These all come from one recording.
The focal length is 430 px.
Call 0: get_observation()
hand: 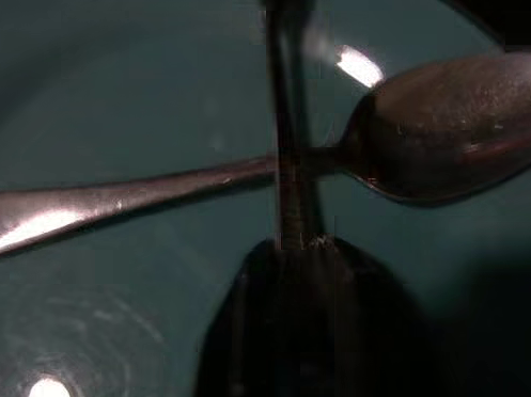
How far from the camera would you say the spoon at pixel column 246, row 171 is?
11.0 centimetres.
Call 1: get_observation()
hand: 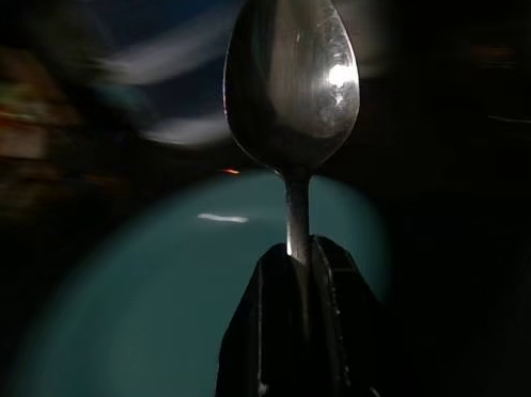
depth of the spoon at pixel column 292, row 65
12.8 centimetres.
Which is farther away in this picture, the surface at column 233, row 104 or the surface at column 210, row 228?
The surface at column 210, row 228.
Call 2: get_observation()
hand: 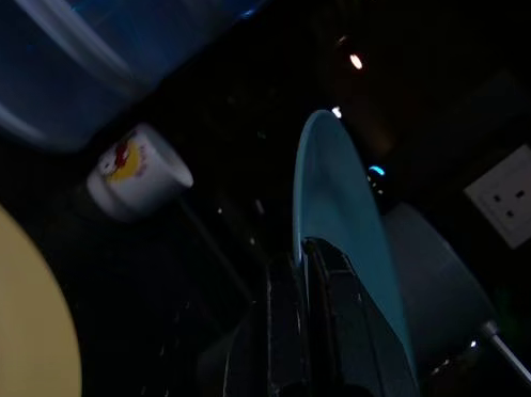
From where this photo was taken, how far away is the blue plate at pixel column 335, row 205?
21.4 centimetres.
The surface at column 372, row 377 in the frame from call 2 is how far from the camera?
6.7 centimetres.
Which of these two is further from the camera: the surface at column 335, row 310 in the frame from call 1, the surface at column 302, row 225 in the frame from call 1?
The surface at column 302, row 225 in the frame from call 1.
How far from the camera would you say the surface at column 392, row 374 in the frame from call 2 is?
6.8 centimetres.
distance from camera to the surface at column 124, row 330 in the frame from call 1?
27.1 centimetres.
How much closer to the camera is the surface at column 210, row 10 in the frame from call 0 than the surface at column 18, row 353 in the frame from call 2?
8.0 centimetres.
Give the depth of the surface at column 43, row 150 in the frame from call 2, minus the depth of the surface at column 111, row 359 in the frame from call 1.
12.3 centimetres.
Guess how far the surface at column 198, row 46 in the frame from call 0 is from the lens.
12.8 centimetres.
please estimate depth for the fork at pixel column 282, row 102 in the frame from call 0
11.7 centimetres.
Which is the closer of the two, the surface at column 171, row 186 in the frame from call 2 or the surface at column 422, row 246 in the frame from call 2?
The surface at column 422, row 246 in the frame from call 2.
